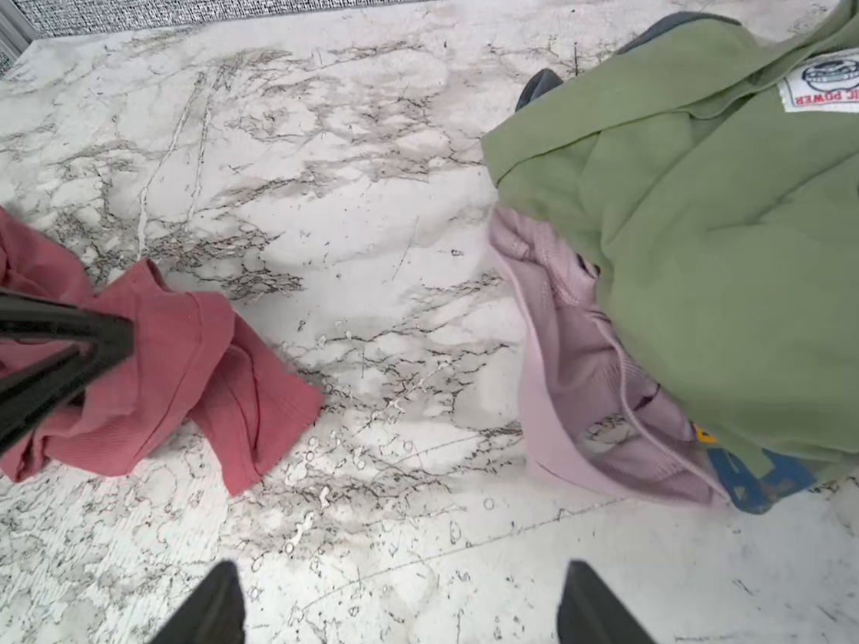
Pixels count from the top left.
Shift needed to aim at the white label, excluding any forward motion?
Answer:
Needs 192 millimetres to the right and 66 millimetres up to point at the white label.
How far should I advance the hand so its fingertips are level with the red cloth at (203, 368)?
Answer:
About 162 millimetres, forward only.
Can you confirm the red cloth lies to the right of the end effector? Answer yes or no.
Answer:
no
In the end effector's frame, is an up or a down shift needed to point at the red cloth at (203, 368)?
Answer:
To aim directly at the red cloth at (203, 368), the end effector must shift, in its own frame, down.
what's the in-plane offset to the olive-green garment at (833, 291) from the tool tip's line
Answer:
Move 150 millimetres to the right and 9 millimetres up.
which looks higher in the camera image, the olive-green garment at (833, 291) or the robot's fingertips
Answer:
In the camera image, the olive-green garment at (833, 291) appears higher than the robot's fingertips.
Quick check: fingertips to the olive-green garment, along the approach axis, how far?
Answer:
Close to 97 millimetres.
